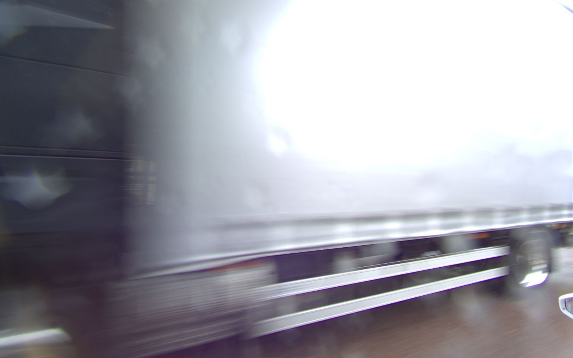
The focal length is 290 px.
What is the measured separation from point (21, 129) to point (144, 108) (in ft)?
1.96

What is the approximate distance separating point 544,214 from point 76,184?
527cm

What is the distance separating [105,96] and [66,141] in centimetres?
31

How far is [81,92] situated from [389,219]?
2.45 meters

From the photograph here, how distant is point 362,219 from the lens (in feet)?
8.20

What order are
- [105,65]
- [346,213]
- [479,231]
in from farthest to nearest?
[479,231]
[346,213]
[105,65]

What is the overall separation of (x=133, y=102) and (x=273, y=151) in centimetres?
92

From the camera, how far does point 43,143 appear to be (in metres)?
1.54

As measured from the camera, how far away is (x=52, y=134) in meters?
1.53

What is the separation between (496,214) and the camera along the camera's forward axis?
326 centimetres

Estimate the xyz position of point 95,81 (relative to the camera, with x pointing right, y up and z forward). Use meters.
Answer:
(-1.06, 0.52, 1.62)

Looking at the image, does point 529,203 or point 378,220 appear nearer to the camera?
point 378,220

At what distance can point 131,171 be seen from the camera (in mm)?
1734

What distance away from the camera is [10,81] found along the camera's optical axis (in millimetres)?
1499

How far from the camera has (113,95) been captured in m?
1.66

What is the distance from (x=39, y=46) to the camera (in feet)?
4.96

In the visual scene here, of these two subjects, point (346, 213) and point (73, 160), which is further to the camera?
point (346, 213)

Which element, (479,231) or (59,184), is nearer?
(59,184)

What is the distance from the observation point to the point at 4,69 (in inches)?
57.0

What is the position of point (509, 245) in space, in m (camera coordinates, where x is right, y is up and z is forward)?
(2.74, -0.76, 3.64)

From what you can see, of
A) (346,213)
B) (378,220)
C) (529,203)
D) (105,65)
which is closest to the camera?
(105,65)

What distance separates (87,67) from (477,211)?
376cm

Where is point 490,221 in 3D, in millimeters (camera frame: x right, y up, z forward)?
(2288, -442, 3325)
